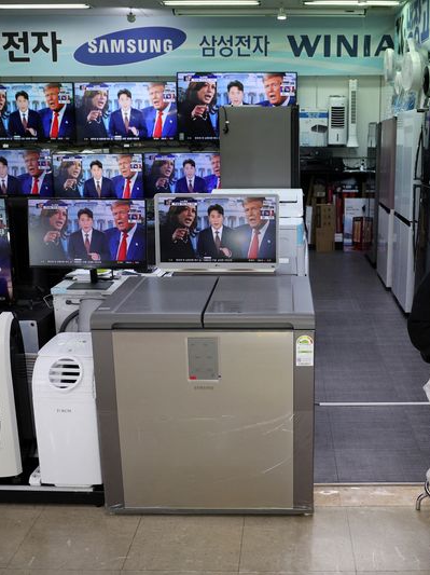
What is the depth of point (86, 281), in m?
3.53
